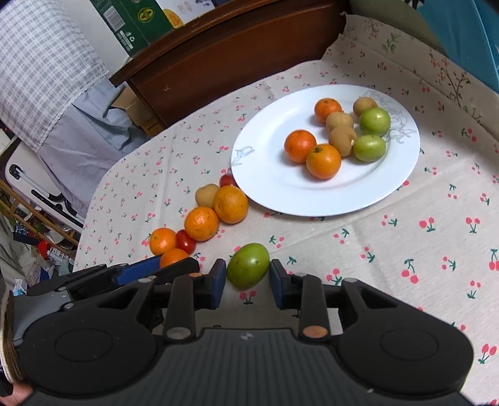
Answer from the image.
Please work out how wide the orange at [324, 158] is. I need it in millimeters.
29 millimeters.
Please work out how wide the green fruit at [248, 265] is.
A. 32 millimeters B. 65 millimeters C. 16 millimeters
A
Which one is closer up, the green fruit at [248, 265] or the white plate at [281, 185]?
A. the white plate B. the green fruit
B
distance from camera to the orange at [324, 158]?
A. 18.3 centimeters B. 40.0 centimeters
A
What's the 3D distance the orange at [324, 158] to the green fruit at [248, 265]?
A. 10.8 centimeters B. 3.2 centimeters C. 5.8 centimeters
A
